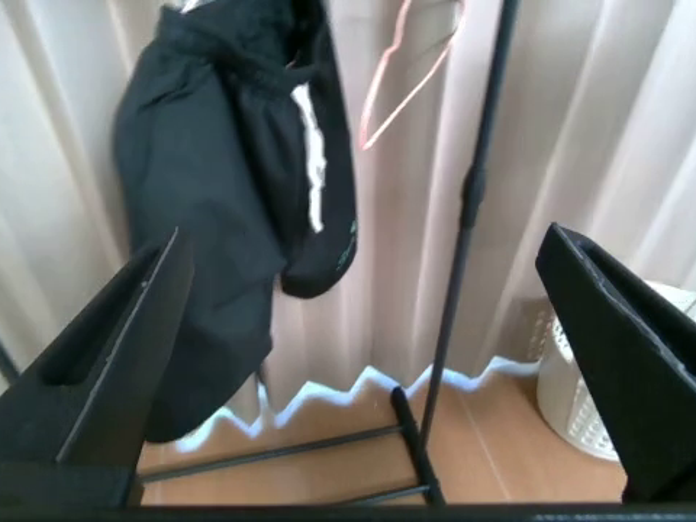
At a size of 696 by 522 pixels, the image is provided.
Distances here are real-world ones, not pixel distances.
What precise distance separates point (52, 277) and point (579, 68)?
1.04 meters

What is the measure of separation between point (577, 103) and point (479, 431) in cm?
87.6

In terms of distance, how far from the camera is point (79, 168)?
76.7 cm

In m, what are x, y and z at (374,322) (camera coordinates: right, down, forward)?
(0.070, 0.164, 1.284)

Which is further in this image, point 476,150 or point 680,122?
point 680,122

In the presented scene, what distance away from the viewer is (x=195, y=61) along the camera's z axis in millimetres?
418

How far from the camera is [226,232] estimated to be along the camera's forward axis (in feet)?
1.78

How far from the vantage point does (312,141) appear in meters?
0.54

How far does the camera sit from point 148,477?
120.3 centimetres

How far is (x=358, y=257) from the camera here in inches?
42.68

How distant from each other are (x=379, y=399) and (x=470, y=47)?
96.6 centimetres

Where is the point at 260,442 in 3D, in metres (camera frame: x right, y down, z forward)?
(-0.239, 0.494, 1.287)

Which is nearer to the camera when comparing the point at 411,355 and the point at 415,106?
the point at 415,106

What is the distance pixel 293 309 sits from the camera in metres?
1.14

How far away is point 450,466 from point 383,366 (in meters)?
0.32

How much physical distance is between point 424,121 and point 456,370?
81.8 centimetres

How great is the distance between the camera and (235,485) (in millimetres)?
1195

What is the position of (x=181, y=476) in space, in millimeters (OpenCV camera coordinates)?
(-428, 554, 1209)

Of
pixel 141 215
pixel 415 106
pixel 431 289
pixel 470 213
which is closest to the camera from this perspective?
pixel 141 215

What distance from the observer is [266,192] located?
22.35 inches

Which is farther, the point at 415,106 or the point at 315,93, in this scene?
the point at 415,106

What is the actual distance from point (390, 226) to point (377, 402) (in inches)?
23.08

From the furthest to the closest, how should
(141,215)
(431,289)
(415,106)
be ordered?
(431,289), (415,106), (141,215)
